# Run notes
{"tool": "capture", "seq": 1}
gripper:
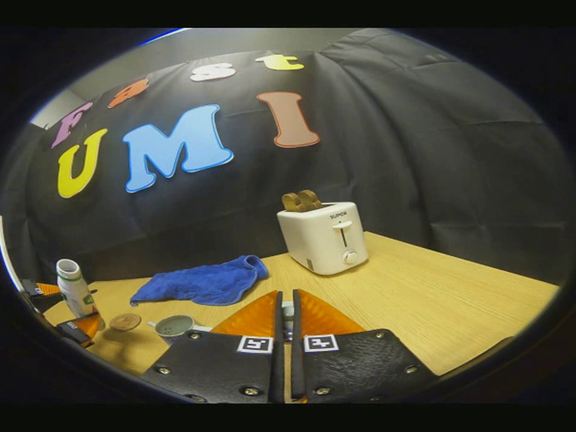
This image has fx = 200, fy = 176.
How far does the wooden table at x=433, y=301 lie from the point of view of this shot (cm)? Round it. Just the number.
18
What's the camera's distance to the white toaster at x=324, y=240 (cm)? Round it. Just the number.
32
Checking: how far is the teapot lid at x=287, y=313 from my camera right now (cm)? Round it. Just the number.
11
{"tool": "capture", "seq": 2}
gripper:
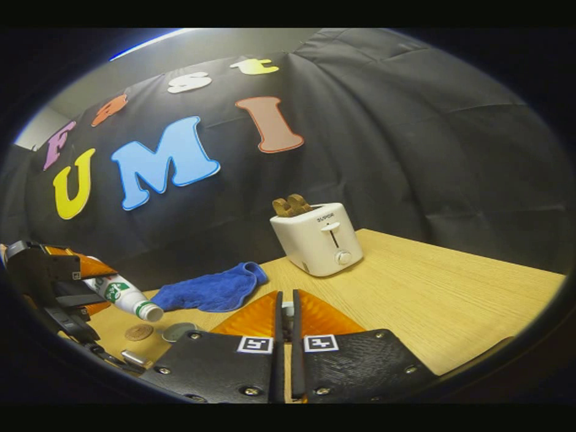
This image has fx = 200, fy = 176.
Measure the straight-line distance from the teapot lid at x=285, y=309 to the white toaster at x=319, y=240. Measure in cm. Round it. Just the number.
22
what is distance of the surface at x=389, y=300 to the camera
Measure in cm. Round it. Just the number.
22
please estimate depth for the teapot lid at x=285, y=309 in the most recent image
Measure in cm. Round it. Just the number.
11
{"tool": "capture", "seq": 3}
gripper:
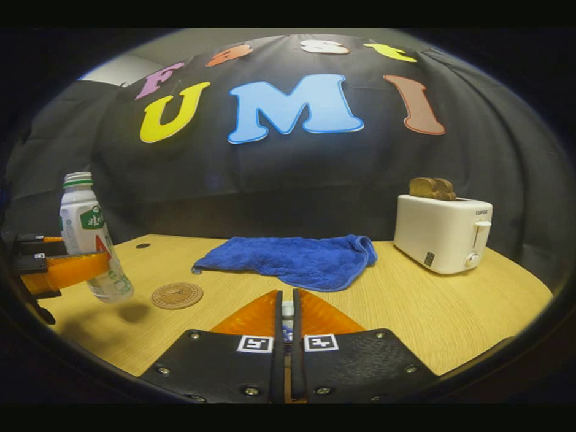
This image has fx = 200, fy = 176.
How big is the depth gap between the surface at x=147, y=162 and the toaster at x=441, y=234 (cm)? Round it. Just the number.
48
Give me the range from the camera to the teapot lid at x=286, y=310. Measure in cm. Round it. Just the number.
11
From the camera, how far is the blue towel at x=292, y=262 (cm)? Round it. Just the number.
40
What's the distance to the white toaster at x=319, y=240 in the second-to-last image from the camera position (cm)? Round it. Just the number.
32
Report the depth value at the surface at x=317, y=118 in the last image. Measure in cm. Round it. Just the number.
48
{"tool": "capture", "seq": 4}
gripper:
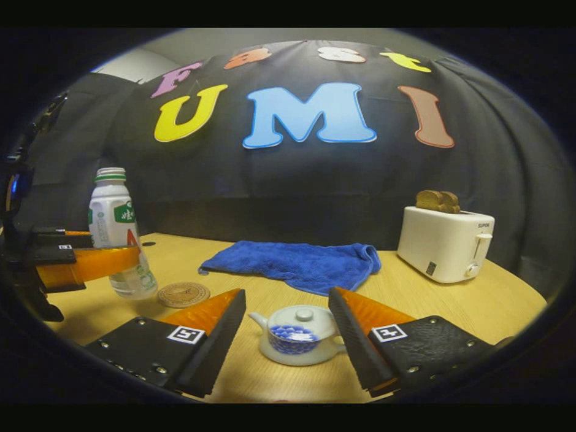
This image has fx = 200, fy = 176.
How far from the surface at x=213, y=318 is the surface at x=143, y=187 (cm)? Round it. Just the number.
105
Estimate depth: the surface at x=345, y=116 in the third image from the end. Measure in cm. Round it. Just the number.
53
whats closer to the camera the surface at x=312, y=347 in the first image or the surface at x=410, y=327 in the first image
surface at x=312, y=347 in the first image
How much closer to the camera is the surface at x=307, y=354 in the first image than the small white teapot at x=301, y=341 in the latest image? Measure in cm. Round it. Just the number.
6
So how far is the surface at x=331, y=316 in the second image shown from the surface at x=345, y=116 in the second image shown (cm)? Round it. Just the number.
61
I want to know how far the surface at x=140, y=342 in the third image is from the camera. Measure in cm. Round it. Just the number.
14
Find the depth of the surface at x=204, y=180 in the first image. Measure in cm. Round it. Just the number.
54
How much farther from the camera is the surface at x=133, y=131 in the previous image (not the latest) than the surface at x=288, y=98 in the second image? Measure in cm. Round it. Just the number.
17
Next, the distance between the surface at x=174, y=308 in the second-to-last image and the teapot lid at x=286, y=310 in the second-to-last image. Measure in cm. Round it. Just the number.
22
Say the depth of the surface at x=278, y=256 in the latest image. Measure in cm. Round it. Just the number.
46
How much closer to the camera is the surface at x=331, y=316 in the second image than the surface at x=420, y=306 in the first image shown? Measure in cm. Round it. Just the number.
9
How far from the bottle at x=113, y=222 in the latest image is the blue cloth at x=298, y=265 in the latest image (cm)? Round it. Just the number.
35
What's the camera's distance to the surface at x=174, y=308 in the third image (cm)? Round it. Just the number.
23
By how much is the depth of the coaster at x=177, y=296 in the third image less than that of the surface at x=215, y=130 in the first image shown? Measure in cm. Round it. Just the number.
25
